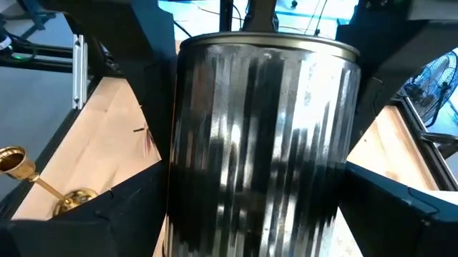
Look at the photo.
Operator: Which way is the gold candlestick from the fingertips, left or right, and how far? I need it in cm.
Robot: 23.0 cm to the left
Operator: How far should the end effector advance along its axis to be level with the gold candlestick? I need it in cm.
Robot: 10.8 cm
